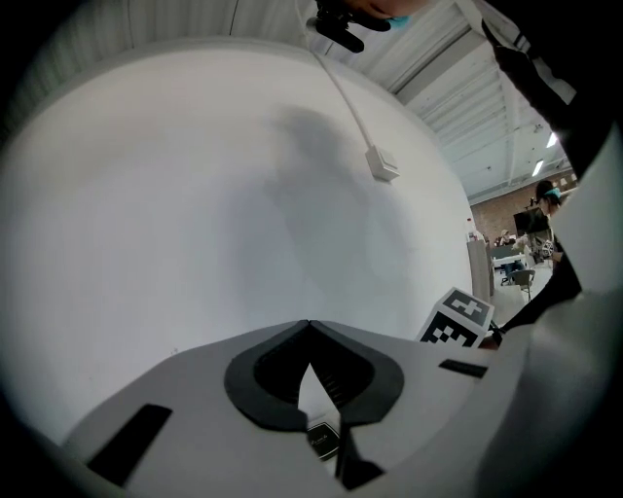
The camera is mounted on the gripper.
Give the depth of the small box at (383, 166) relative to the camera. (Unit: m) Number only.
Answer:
0.329
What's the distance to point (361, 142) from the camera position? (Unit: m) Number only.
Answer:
0.381
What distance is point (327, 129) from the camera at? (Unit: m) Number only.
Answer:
0.333
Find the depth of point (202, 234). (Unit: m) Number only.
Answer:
0.188
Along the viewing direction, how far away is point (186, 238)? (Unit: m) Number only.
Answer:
0.177
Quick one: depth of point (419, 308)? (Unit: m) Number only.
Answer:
0.352
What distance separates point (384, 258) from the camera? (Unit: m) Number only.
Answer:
0.320
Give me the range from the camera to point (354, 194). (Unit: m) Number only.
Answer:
0.319
